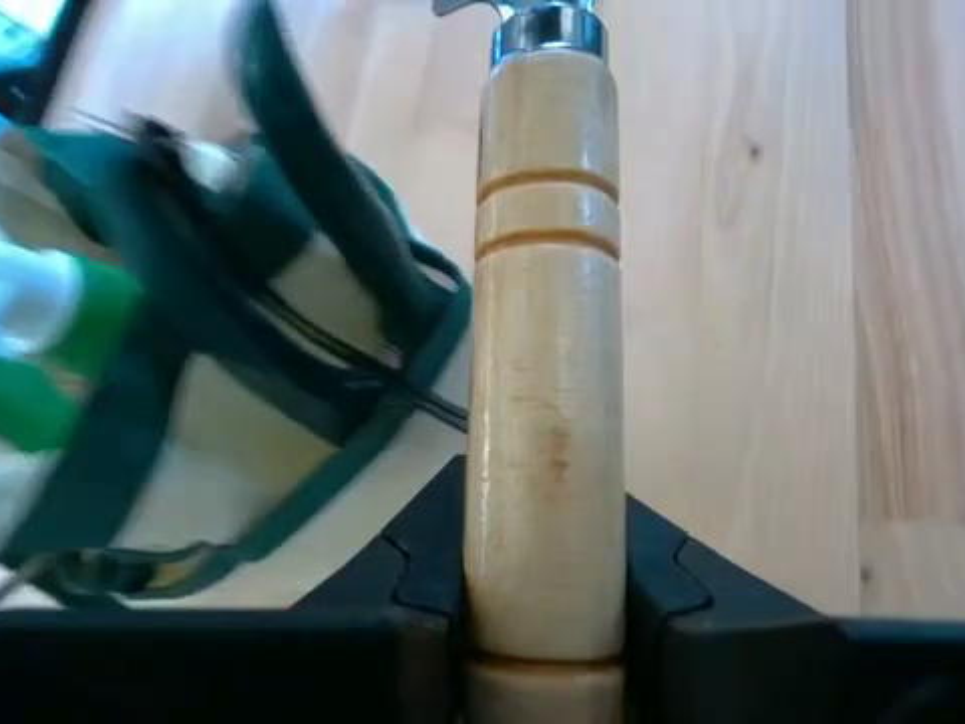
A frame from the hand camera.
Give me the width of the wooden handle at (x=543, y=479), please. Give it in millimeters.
16 millimeters

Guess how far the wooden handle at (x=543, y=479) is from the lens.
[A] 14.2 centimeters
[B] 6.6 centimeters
[B] 6.6 centimeters

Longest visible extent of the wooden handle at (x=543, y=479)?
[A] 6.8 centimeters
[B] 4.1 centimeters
[A] 6.8 centimeters

